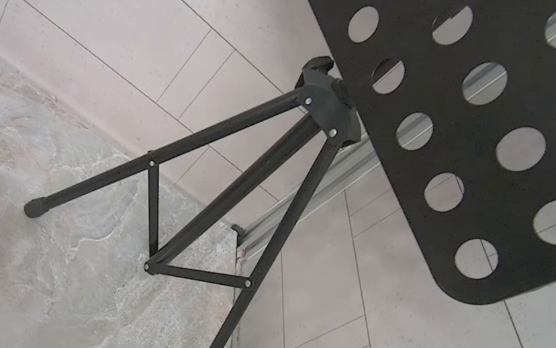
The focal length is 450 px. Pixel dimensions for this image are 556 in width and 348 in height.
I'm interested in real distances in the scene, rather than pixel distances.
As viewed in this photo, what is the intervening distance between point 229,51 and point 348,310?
0.33 meters

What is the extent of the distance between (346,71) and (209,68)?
0.913 feet

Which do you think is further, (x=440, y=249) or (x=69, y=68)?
(x=69, y=68)

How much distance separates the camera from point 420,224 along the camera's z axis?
32.3cm

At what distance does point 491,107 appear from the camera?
0.31 meters

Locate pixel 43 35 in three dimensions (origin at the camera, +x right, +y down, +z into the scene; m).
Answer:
(-0.297, -0.164, 0.559)

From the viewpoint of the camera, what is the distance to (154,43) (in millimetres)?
581

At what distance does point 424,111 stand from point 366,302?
280 mm

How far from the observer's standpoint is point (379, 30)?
0.36m

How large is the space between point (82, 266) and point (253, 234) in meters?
0.33

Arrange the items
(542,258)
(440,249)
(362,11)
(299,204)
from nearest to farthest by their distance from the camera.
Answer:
(542,258) < (440,249) < (362,11) < (299,204)

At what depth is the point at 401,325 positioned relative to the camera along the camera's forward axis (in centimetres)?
49.7

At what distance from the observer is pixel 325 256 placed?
64.4 cm

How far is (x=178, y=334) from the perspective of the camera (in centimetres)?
52.2

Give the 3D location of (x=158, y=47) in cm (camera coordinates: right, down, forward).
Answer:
(-15.5, -14.6, 58.5)

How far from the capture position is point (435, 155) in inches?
12.74

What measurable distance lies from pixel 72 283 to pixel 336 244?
35.6 cm

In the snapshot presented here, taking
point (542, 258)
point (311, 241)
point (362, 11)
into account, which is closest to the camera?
point (542, 258)

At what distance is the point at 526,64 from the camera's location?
30.4cm

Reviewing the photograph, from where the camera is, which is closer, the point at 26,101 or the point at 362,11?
the point at 362,11

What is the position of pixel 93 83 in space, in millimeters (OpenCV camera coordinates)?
(-253, -114, 602)

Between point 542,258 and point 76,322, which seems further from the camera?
point 76,322

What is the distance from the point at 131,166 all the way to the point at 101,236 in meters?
0.13
